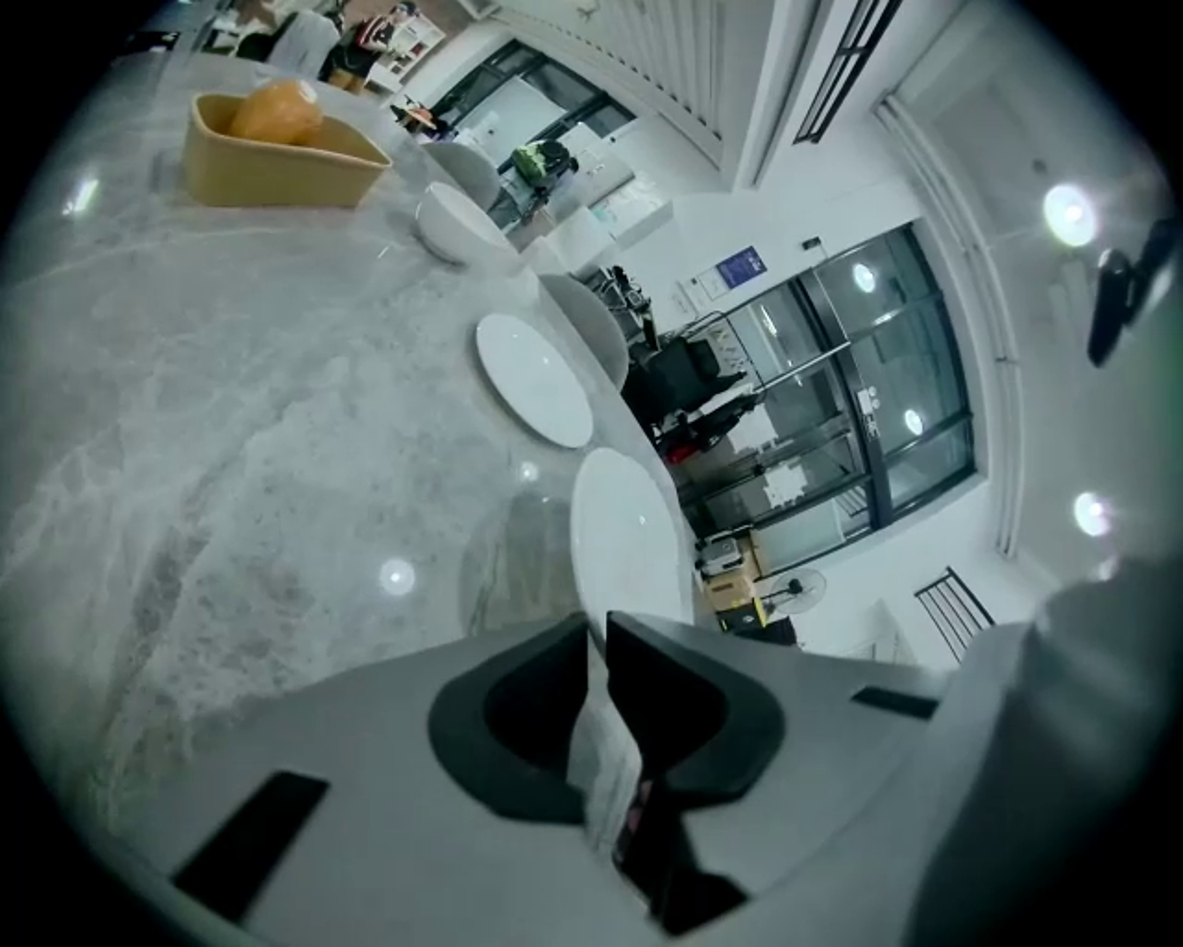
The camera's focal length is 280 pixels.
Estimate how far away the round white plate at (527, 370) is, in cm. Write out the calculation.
True span ≈ 14.7 cm
Edges: (481, 320), (587, 438)
Span in the image = √((587 - 481)² + (438 - 320)²) = 159 px
Depth = focal length · true span / span in the image = 280 · 14.7 / 159 = 25.9 cm
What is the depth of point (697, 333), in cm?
250.0
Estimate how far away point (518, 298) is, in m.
0.32
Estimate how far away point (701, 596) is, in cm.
277.8
